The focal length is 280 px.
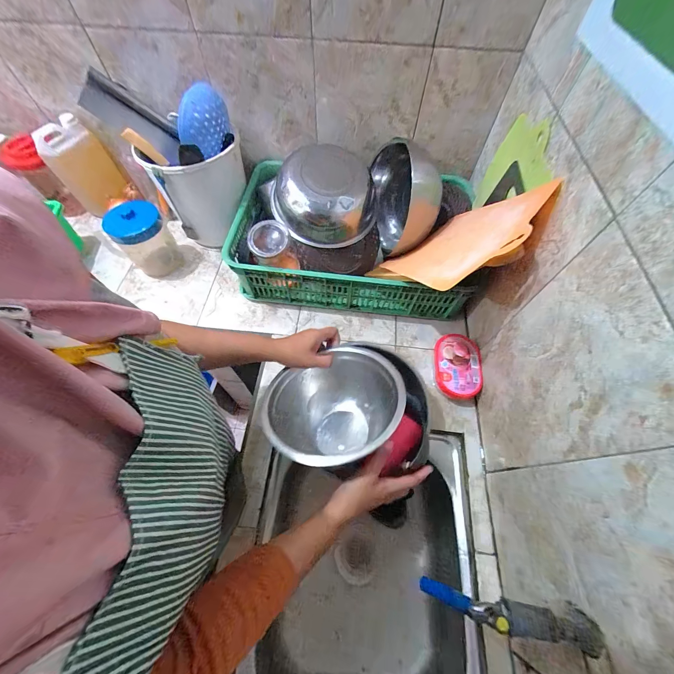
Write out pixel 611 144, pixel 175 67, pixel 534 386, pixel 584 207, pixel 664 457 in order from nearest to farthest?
pixel 664 457, pixel 611 144, pixel 584 207, pixel 534 386, pixel 175 67

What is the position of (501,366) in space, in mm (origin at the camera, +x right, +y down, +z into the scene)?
(319, 57, 554)

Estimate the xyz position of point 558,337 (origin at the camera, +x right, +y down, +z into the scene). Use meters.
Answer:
(0.318, 0.001, 0.408)

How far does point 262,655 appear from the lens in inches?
20.55

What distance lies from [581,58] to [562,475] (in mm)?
601

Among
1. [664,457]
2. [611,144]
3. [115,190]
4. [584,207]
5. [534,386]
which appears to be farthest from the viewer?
[115,190]

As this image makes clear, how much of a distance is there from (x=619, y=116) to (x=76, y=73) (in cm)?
109.6

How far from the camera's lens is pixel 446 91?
2.248 ft

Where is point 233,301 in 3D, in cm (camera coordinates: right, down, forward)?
(-27.5, -9.4, 75.8)

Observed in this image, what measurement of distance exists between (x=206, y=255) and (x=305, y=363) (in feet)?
1.765

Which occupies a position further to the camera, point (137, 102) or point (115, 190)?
point (115, 190)

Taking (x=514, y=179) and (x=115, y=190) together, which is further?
(x=115, y=190)

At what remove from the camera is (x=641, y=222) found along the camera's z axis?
1.008 ft

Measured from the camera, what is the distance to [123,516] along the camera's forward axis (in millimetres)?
181

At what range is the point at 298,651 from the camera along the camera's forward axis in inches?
21.11

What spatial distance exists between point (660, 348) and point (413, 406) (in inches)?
13.76

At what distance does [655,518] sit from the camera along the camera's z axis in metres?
0.265

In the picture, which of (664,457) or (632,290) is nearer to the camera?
(664,457)

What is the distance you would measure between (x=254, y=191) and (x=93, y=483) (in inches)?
30.07

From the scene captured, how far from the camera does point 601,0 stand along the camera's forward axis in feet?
1.266

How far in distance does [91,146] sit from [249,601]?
1158mm

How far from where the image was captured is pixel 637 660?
0.270 meters

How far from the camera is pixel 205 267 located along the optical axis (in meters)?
0.805
